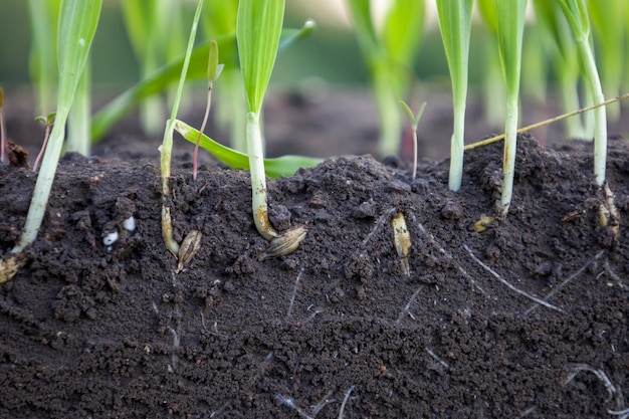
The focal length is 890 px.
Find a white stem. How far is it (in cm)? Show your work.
Position in the image: (43, 182)
Edge pixels: (20, 251), (65, 109)
Apparent size = sqrt((65 - 20)^2 + (251 - 109)^2) = 149 px
True size: about 2.7 cm
Distance = focal length * true size / apparent size = 890 * 2.7 / 149 = 16.1 cm
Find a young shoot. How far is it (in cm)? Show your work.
Position in the image: (211, 78)
Edge pixels: (193, 178), (215, 41)
Apparent size = sqrt((215 - 193)^2 + (178 - 41)^2) = 139 px
True size: about 2.6 cm
Distance = focal length * true size / apparent size = 890 * 2.6 / 139 = 16.6 cm
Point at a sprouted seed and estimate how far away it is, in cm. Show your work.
Position in the image: (401, 240)
Edge pixels: (397, 213), (407, 275)
Apparent size = sqrt((407 - 397)^2 + (275 - 213)^2) = 63 px
True size: about 1.2 cm
Distance = focal length * true size / apparent size = 890 * 1.2 / 63 = 17.0 cm
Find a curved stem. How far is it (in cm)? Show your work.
Position in the image: (258, 178)
Edge pixels: (250, 112), (266, 239)
Apparent size = sqrt((266 - 250)^2 + (239 - 112)^2) = 128 px
True size: about 2.4 cm
Distance = focal length * true size / apparent size = 890 * 2.4 / 128 = 16.7 cm
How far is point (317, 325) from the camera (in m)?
0.166
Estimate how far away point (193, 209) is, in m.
0.168
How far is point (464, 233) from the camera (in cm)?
17.2
